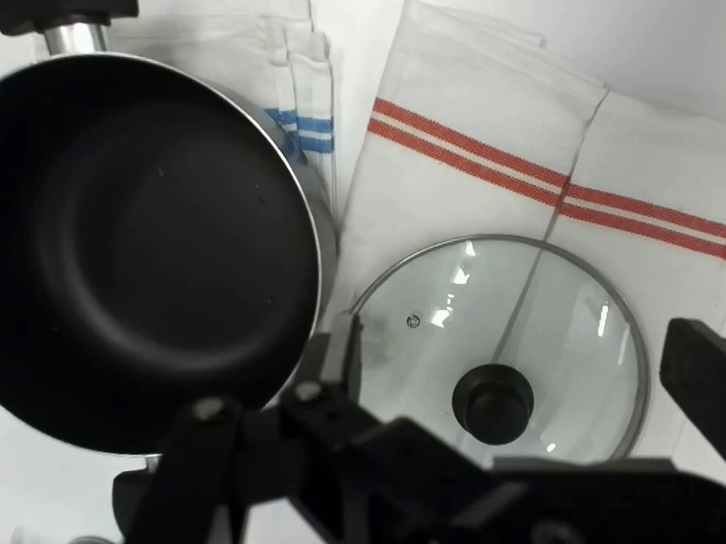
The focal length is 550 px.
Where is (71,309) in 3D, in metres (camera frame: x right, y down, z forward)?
(-0.226, 0.029, 0.452)

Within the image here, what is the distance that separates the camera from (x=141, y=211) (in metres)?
0.438

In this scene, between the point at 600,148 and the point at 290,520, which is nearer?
the point at 600,148

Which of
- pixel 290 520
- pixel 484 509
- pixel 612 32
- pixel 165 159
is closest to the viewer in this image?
pixel 484 509

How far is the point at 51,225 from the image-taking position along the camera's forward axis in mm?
442

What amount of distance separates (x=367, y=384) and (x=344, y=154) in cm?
18.1

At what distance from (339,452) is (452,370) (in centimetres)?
34.9

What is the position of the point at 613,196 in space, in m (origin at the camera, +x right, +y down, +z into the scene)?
(0.182, -0.055, 0.390)

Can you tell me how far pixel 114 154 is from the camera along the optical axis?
43.0 cm

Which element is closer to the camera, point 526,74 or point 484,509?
point 484,509

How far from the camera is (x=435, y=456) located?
0.089 metres

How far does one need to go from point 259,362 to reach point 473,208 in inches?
7.90

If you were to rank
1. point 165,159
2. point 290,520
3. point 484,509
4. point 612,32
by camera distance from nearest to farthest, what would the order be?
1. point 484,509
2. point 612,32
3. point 165,159
4. point 290,520

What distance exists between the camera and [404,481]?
0.085 metres

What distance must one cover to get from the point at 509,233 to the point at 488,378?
108mm

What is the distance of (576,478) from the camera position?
92mm

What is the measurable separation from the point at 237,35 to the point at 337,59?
0.073 meters

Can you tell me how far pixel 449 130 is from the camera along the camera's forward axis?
395mm

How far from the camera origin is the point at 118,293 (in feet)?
1.489

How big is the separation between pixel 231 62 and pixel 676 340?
1.176 feet

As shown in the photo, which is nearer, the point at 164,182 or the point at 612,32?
the point at 612,32

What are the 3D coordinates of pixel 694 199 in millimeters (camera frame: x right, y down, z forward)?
(239, -53, 383)

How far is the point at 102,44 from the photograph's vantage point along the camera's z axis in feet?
1.132
